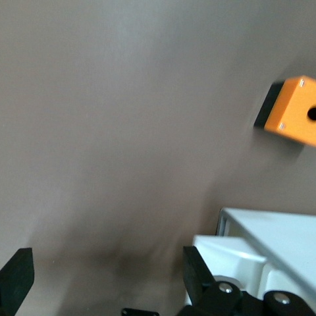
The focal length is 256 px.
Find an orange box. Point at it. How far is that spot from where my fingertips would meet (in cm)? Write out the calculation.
Where the fingertips would meet: at (107, 251), depth ≈ 16.4 cm
Orange box: at (300, 112), depth ≈ 32.8 cm
Forward = object depth − fingertip depth = 32.8 − 16.4 = 16.4 cm
Right of the fingertips ≈ 23.9 cm
Down from the fingertips ≈ -12.1 cm
Total distance = √(forward² + right² + down²) = √(16.4² + 23.9² + (-12.1)²) = 31.4 cm
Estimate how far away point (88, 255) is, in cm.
43.4
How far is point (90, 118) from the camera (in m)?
0.39
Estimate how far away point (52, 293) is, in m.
0.45
